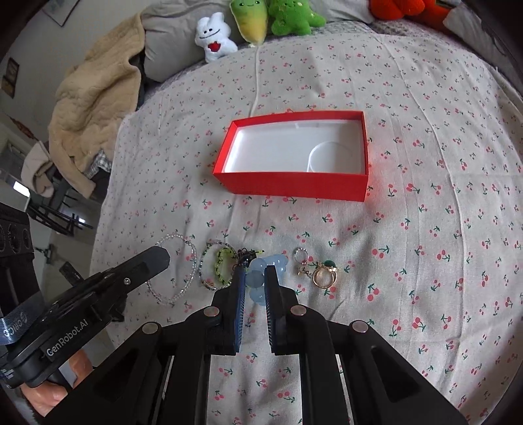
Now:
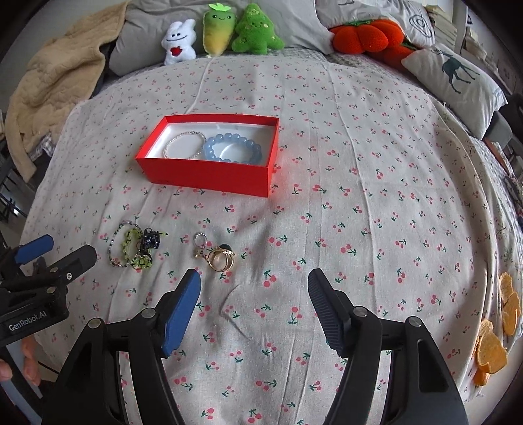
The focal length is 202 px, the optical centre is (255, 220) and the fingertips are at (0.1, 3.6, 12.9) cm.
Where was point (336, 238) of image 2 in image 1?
[433, 243]
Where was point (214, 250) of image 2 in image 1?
[316, 265]
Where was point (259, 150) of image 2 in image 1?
[351, 150]
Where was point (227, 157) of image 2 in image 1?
[316, 161]
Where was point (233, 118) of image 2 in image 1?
[311, 115]
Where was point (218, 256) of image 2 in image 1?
[321, 272]
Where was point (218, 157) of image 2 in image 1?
[307, 163]
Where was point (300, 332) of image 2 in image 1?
[398, 344]
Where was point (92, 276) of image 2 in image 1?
[183, 298]
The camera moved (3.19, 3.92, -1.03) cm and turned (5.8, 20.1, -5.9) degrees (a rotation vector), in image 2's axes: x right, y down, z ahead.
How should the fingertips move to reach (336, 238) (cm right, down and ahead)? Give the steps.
In image 1: (433, 243)
Lens distortion: too large to triangulate
Depth ≈ 21.1 cm
Right of the camera ≈ 9.0 cm
Down from the camera ≈ 1.9 cm
From the fingertips = (right, down, depth) − fingertips = (9.0, 1.9, 21.1) − (0.1, 3.6, 12.9) = (8.9, -1.7, 8.2) cm
Is that point where the fingertips would close? no
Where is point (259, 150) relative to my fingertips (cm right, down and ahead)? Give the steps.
In image 1: (351, 150)
Lens distortion: significant, but it mostly cancels in the depth
Corrected for the turn = (351, 150) rotated by (-5.8, -20.1, 5.9) degrees = (277, 183)
Disparity in y = 183 − 150 = 33 px
Pixels from centre = 183 − 220 = -37 px
Depth = (focal length × move down − pixels from centre × move ahead) ÷ disparity = (202 × 3.92 − (-37) × (-1.03)) ÷ 33 = (791.84 − 38.11) ÷ 33 = 753.73 ÷ 33 = 22.8 cm
Right of the camera ≈ 0.4 cm
Down from the camera ≈ -8.4 cm
From the fingertips = (right, down, depth) − fingertips = (0.4, -8.4, 22.8) − (0.1, 3.6, 12.9) = (0.3, -12.0, 9.9) cm
Is that point where the fingertips would close? no
